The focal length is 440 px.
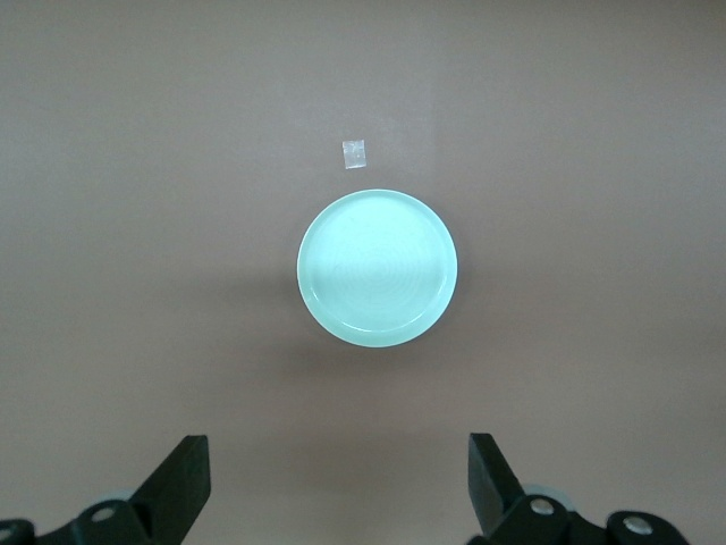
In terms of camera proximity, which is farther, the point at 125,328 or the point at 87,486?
the point at 87,486

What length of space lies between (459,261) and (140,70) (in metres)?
0.413

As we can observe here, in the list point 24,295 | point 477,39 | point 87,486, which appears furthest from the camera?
point 87,486

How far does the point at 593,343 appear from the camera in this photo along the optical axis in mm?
546

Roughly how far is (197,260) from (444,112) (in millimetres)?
328

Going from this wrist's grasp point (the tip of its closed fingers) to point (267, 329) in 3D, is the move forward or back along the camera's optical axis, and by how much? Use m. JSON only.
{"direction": "forward", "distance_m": 0.365}

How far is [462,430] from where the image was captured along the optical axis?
56.1cm

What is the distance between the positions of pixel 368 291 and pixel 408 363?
4.14 inches

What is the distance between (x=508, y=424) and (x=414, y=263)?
0.798 ft

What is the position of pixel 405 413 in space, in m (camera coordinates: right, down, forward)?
(0.049, 0.172, 0.555)

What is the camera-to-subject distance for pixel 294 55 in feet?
1.550

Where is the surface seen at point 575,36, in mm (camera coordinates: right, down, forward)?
(230, -265, 479)

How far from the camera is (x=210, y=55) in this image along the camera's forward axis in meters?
0.470

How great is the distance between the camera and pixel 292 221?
507 millimetres

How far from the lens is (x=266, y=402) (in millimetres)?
546

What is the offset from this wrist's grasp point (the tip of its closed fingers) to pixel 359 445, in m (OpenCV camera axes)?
(0.001, 0.152, 0.396)

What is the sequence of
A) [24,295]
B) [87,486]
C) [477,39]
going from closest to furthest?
[477,39] < [24,295] < [87,486]

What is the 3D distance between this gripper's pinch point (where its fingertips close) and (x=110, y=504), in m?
0.078

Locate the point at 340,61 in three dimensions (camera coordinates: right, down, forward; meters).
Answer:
(-0.028, -0.234, 0.476)

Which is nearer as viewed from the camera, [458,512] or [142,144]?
[142,144]

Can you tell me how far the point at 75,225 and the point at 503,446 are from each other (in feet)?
1.920

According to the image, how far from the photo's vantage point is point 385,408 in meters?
0.553

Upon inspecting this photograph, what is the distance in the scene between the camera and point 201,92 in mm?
476

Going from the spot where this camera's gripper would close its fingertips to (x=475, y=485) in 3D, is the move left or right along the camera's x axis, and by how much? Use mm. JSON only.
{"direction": "right", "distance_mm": 45}

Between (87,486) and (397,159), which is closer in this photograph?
(397,159)

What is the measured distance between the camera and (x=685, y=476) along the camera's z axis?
58.4cm

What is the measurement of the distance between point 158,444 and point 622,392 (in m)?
0.594
